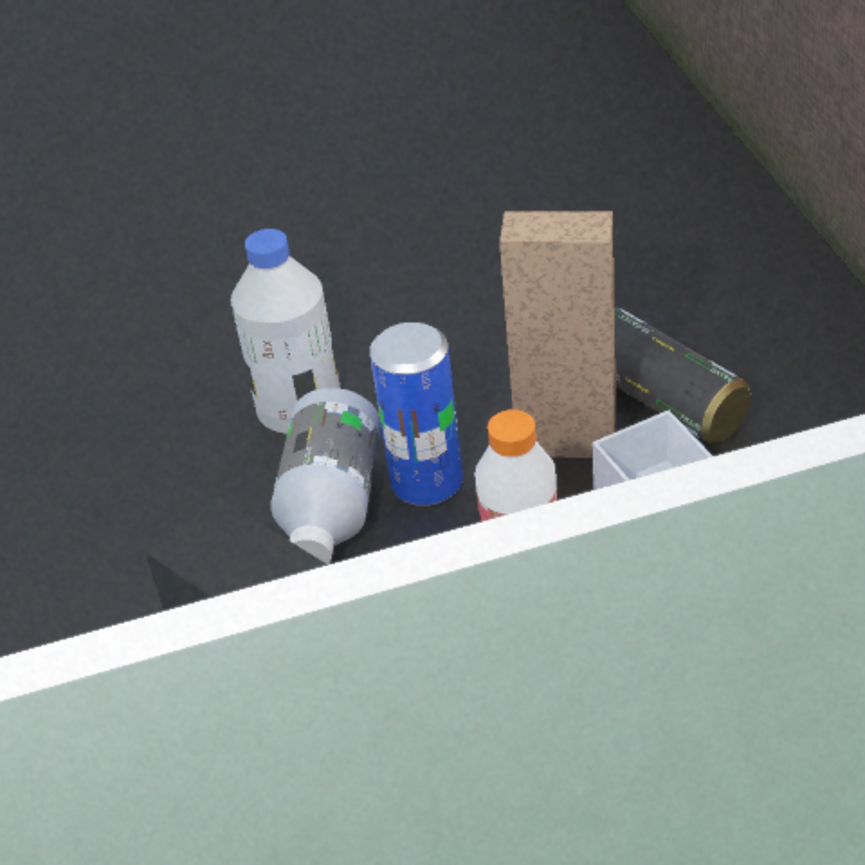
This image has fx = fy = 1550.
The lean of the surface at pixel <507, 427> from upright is 90°.
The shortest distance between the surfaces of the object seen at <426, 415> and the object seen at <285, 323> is 8.0 cm.
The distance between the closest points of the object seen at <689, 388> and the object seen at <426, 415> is 13.2 cm.
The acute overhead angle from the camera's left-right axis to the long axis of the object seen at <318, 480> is 85°.
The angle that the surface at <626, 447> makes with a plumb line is 0°.
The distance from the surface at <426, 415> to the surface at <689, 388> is 20.1 cm.
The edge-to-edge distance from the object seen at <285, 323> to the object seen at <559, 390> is 14.3 cm.
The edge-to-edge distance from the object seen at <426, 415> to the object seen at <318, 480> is 0.8 cm.
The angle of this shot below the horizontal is 43°.
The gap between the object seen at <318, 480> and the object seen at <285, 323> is 2.3 cm.
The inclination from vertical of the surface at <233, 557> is 90°.
